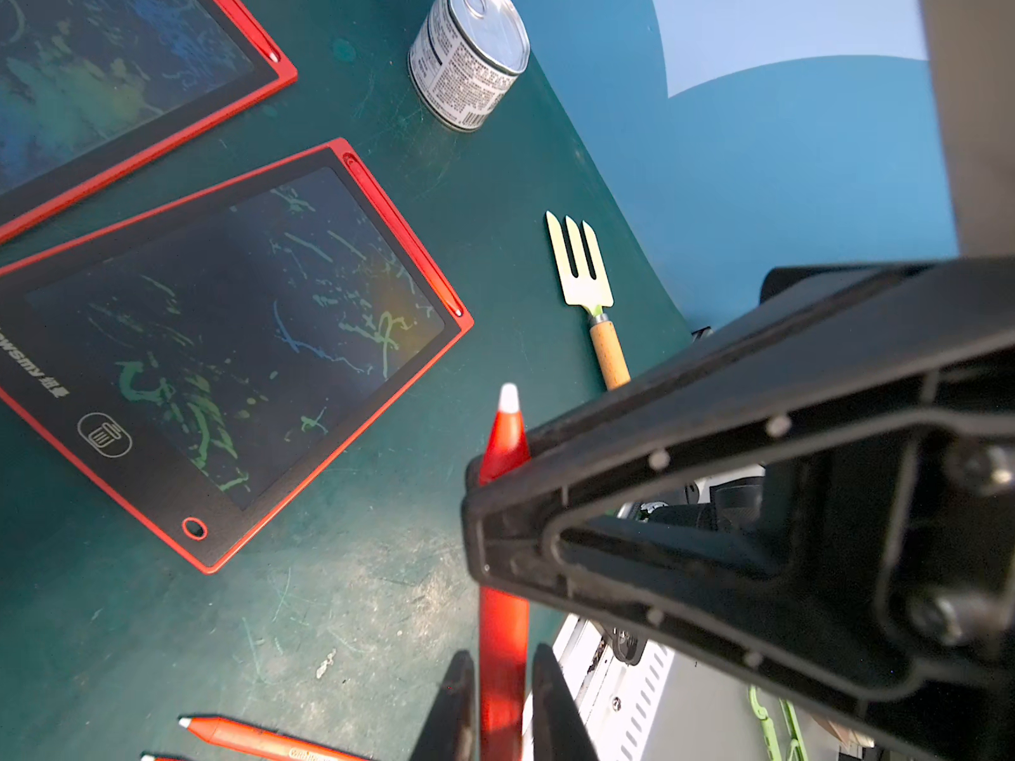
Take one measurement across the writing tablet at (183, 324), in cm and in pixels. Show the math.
Physical size ≈ 21.9 cm
Edge pixels: (55, 448), (358, 158)
Size in pixels = sqrt((358 - 55)^2 + (448 - 158)^2) = 419 px
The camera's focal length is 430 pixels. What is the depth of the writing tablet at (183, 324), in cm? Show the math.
Depth = focal length * physical size / size in pixels = 430 * 21.9 / 419 = 22.5 cm
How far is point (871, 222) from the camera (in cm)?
40.9
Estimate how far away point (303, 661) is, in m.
0.215
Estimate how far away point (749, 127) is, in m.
0.409
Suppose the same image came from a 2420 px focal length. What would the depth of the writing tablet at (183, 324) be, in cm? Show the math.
Depth = focal length * physical size / size in pixels = 2420 * 21.9 / 419 = 126.5 cm
